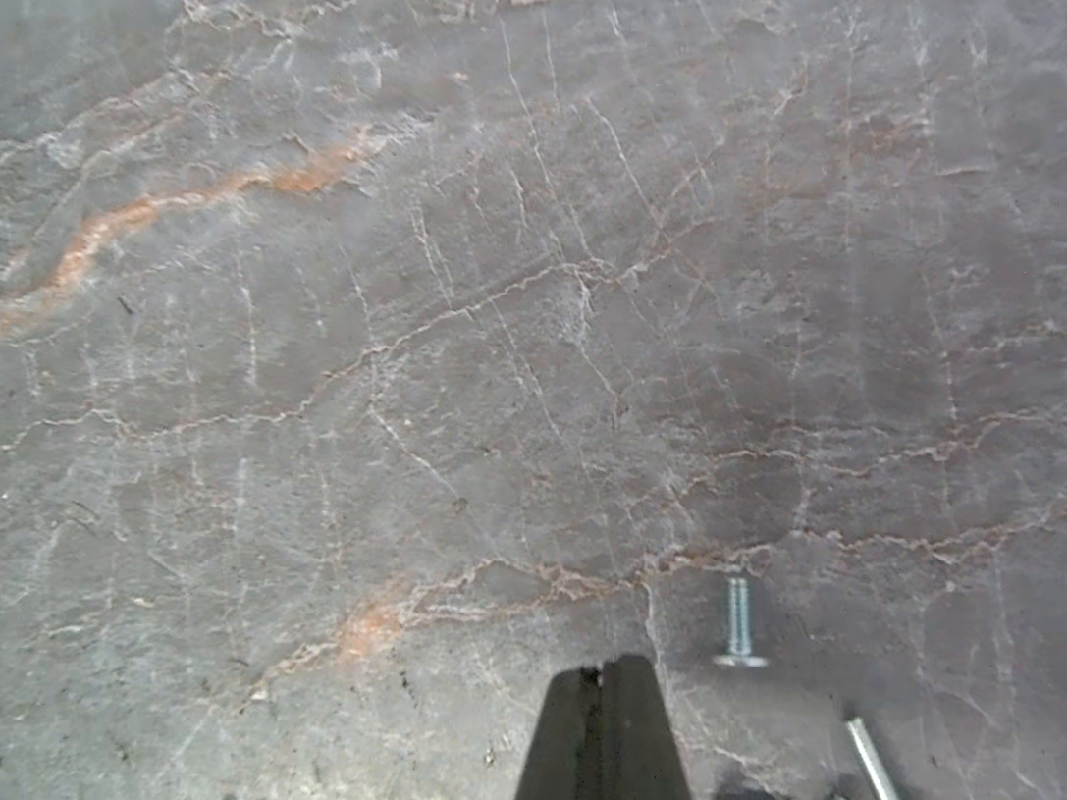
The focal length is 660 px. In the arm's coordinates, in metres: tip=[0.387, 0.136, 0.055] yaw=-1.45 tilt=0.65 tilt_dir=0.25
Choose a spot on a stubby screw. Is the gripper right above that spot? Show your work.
Stubby screw: pixel (740, 655)
Going straight down, the gripper lands at: (622, 641)
Error right in the picture ≈ 0.024 m
Error up in the picture ≈ -0.002 m
Picture right, in the arm's axes = (cos(yaw), sin(yaw)) = (cos(-1.45), sin(-1.45)) = (0.121, -0.993)
Picture up, in the arm's axes = (-sin(yaw), cos(yaw)) = (0.993, 0.121)
Move = error right × picture right + error up × picture up = 0.024 × (0.121, -0.993) + (-0.002) × (0.993, 0.121) = (0.001, -0.024) m
Goal = tip + move = (0.387, 0.136) + (0.001, -0.024) = (0.388, 0.112) m
Distance to move = √(0.001² + (-0.024)²) = 0.024 m
Lined up (within 0.02 m)? 0.024 ≥ 0.02, so no
